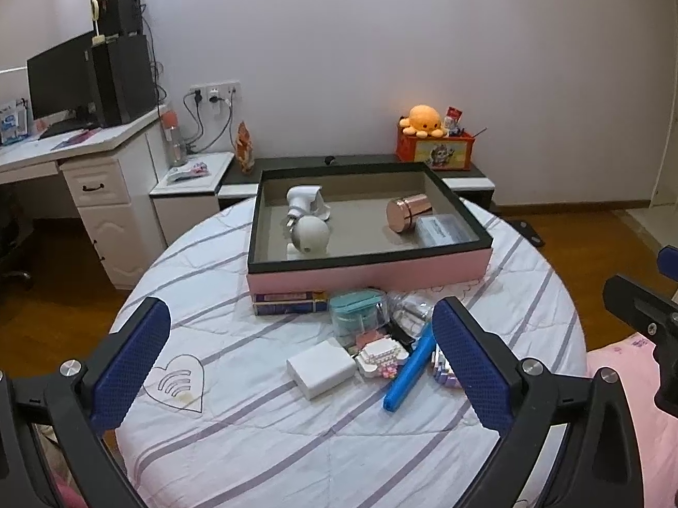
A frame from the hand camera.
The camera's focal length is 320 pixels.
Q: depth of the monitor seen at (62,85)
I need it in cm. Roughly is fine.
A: about 118 cm
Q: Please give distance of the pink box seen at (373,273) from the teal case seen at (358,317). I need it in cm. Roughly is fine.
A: about 6 cm
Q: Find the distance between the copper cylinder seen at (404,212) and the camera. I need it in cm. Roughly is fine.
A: about 41 cm
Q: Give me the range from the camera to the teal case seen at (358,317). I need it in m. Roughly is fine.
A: about 0.27 m
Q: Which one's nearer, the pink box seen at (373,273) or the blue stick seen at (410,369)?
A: the blue stick
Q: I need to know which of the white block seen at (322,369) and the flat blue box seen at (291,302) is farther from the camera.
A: the flat blue box
